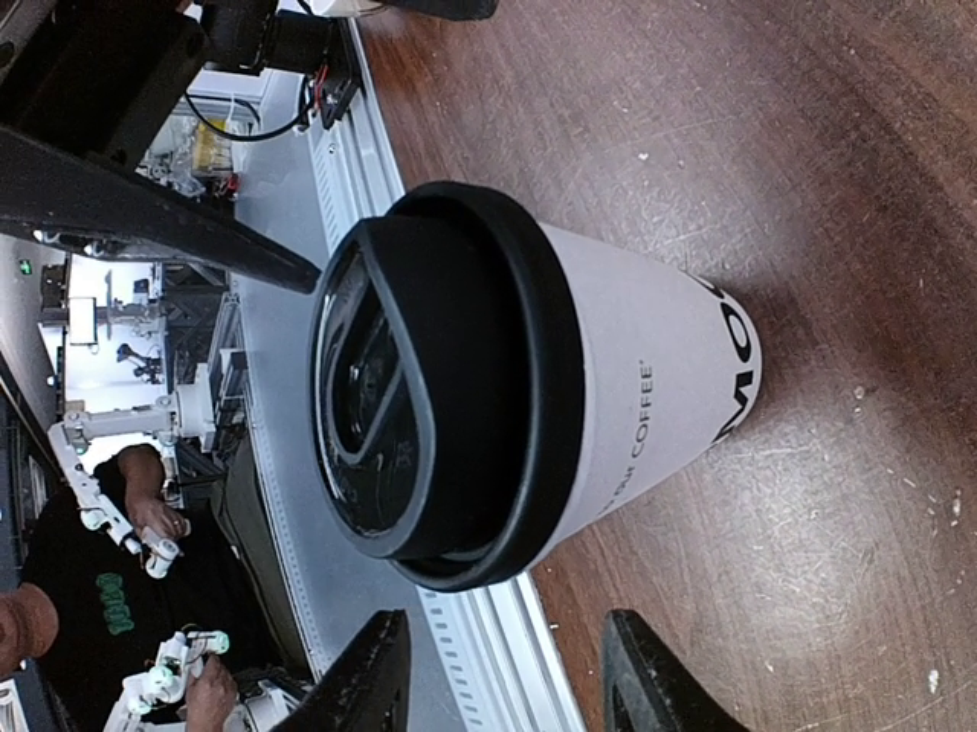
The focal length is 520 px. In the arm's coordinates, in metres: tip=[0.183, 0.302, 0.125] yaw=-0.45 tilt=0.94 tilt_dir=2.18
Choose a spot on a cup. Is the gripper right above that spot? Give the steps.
Cup: at (626, 382)
Where the gripper would land: (751, 509)
Gap right in the picture ≈ 0.013 m (as if seen from straight overhead; perspective puts the point's pixel left of the landing spot)
Gap up in the picture ≈ 0.051 m
Picture right, in the arm's axes = (cos(yaw), sin(yaw)) = (cos(-0.45), sin(-0.45)) = (0.900, -0.435)
Picture up, in the arm's axes = (-sin(yaw), cos(yaw)) = (0.435, 0.900)
Move = gap right × picture right + gap up × picture up = 0.013 × (0.900, -0.435) + 0.051 × (0.435, 0.900) = (0.034, 0.040) m
New position = tip + move = (0.183, 0.302) + (0.034, 0.040) = (0.217, 0.342) m
Distance to move = √(0.034² + 0.040²) = 0.052 m
Lined up (within 0.02 m)? 0.052 ≥ 0.02, so no
